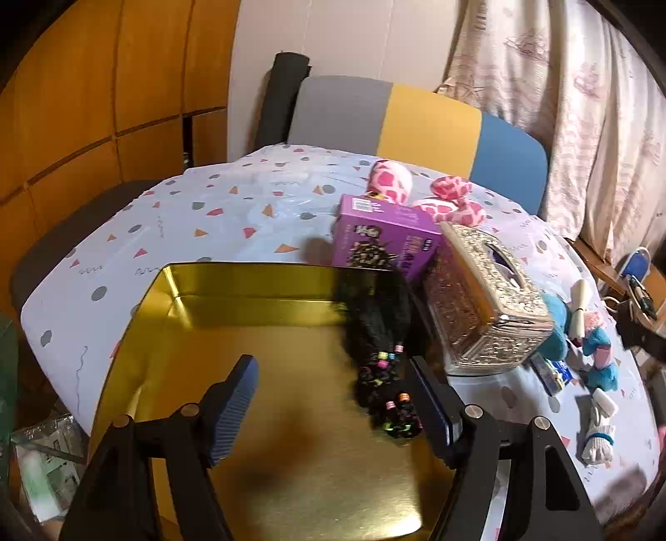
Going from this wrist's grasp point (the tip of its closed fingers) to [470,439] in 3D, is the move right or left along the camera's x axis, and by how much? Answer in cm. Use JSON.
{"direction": "right", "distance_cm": 4.3}

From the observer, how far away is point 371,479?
16.4cm

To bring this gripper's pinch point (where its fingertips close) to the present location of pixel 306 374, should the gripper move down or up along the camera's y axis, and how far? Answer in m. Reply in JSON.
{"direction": "down", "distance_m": 0.044}

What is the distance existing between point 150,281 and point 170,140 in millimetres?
918

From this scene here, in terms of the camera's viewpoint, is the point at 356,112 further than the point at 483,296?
Yes

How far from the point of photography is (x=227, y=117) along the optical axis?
110.2cm

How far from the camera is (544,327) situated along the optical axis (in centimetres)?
19.4

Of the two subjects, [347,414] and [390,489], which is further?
[347,414]

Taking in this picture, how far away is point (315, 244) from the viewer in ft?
1.24

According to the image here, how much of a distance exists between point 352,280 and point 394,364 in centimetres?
10.5

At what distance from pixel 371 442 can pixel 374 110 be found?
1014mm

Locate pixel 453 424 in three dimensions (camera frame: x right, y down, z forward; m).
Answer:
(0.038, 0.042, 0.066)

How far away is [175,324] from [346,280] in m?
0.20

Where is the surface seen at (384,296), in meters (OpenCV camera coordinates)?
(0.054, 0.006, 0.252)

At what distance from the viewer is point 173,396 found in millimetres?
189

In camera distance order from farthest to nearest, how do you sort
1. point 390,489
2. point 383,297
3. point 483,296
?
1. point 383,297
2. point 483,296
3. point 390,489

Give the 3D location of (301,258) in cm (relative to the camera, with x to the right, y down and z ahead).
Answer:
(-4.0, -4.5, 35.4)

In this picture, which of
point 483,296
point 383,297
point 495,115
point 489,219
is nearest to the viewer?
point 483,296

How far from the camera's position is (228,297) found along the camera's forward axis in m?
0.28

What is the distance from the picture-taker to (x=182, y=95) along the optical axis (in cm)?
72.5

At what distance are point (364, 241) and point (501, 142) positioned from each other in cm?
92.6

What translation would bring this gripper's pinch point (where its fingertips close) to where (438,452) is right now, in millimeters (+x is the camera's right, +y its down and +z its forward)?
(36, 19, -63)

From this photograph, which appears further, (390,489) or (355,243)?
(355,243)

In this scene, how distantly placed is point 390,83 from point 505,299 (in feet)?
3.24

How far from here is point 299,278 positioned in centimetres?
27.5

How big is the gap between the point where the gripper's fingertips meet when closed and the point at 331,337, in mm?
135

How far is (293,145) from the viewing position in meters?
0.86
